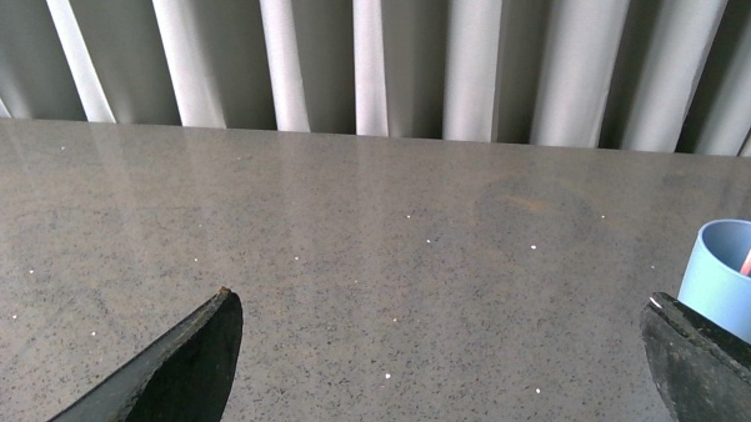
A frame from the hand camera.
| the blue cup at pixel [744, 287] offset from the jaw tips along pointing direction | 0.178 m |
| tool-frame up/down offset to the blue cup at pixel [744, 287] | Down 0.144 m |
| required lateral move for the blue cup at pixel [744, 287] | Right |
